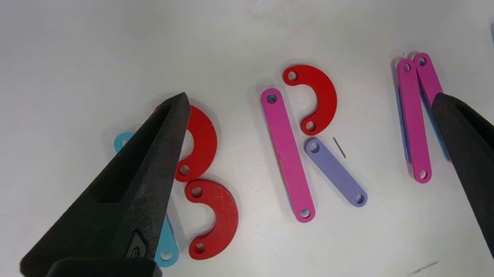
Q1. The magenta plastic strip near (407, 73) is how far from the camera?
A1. Its depth is about 31.8cm.

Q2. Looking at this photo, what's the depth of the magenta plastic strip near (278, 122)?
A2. 28.8cm or so.

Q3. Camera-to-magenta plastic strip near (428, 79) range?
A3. About 32.4cm from the camera.

